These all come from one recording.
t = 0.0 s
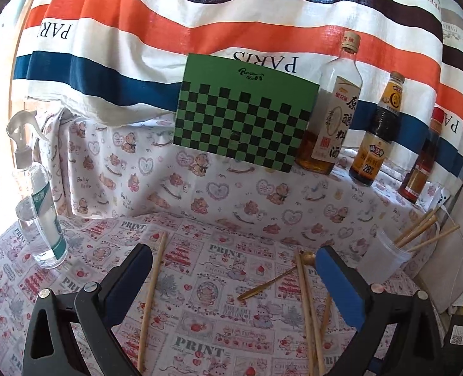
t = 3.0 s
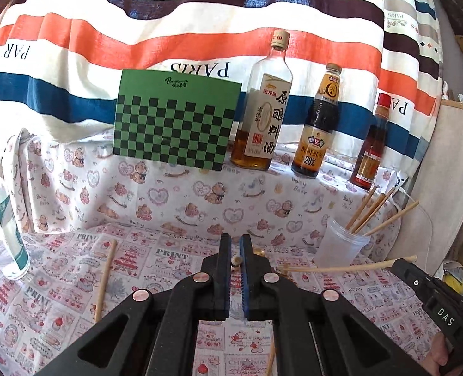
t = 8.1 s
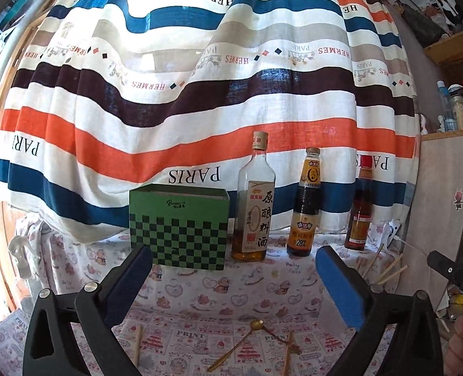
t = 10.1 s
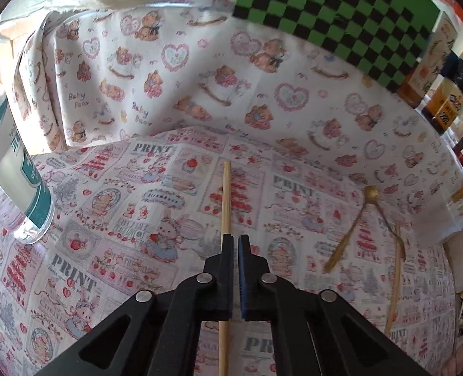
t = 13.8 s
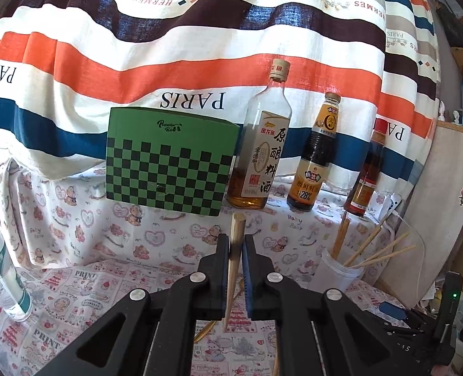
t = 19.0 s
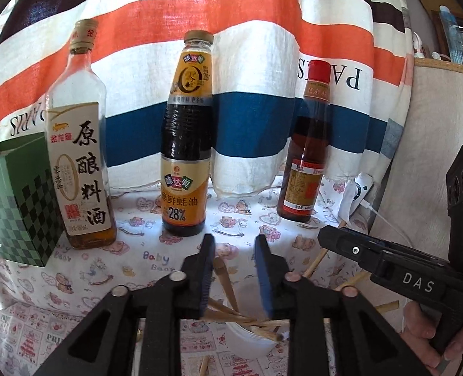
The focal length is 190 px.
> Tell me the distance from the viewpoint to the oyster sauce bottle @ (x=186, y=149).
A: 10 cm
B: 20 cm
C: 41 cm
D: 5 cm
B
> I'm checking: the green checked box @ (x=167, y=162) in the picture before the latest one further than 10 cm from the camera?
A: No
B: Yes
B
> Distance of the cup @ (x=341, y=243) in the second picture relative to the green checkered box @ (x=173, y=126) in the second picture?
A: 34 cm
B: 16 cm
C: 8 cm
A
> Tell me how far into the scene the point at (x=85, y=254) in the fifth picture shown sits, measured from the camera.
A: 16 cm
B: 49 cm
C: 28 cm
C
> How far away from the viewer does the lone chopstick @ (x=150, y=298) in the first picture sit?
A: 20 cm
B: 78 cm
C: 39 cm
A
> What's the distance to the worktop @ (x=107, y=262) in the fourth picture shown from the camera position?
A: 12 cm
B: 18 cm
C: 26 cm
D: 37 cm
A
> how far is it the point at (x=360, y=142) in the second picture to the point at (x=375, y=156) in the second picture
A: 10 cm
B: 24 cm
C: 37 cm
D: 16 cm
A
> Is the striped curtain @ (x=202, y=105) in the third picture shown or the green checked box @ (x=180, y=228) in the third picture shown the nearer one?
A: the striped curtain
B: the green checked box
B
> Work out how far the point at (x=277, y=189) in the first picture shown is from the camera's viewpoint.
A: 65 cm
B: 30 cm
B
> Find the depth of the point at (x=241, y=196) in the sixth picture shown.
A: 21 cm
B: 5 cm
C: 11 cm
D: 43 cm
A
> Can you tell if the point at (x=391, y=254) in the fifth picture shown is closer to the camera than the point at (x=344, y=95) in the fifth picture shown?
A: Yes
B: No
A
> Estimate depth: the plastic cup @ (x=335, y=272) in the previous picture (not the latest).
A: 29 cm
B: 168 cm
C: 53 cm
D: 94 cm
A
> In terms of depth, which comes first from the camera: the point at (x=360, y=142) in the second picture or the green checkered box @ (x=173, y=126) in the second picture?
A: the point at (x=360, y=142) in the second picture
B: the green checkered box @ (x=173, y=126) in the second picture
B
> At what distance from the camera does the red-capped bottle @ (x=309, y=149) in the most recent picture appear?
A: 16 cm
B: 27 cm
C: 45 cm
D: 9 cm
B
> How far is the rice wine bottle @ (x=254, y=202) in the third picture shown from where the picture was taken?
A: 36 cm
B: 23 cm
A
